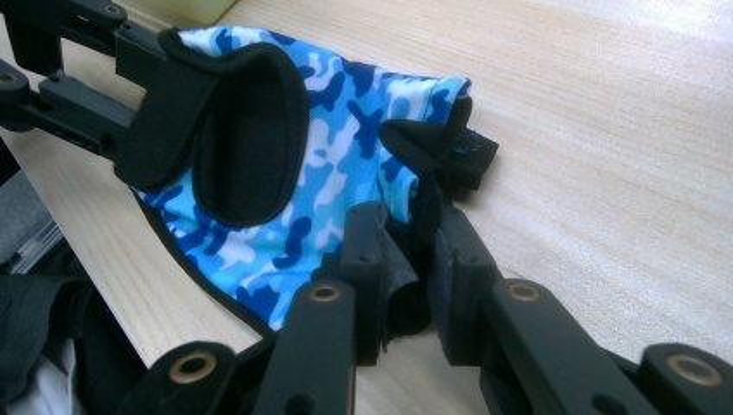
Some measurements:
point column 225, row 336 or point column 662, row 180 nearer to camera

point column 662, row 180

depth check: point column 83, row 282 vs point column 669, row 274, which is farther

point column 83, row 282

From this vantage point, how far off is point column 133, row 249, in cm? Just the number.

15.5

